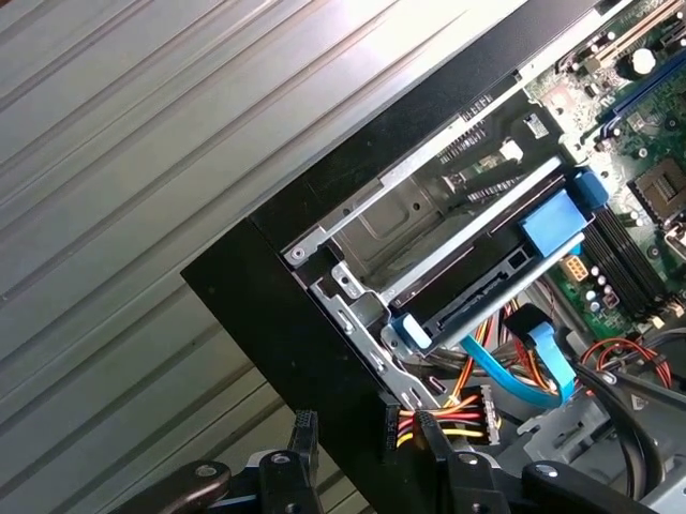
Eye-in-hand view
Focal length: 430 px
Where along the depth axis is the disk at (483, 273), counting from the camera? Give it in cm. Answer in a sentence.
The distance between the lens and the disk at (483, 273) is 19.9 cm.
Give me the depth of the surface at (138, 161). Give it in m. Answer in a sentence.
The surface at (138, 161) sits 0.339 m from the camera.
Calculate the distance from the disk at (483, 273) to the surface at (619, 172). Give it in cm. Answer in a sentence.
The estimated distance from the surface at (619, 172) to the disk at (483, 273) is 23.4 cm.
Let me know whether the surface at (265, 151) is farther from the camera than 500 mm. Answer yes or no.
no
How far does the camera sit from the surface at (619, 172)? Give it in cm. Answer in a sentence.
The depth of the surface at (619, 172) is 34.7 cm.
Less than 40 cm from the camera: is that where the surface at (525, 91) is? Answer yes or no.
yes
